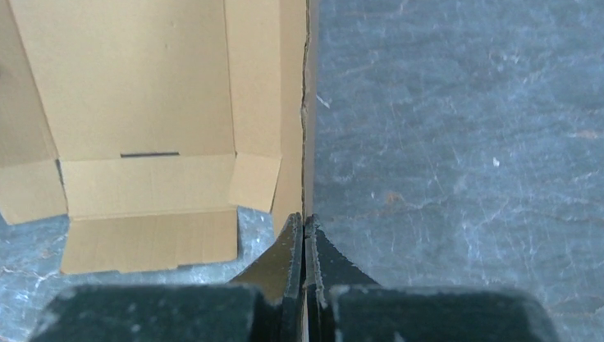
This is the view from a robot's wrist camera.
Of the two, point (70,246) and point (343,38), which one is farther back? Point (343,38).
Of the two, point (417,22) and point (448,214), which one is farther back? Point (417,22).
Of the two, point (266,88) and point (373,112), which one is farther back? Point (373,112).
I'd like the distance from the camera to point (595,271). 34.0 centimeters.
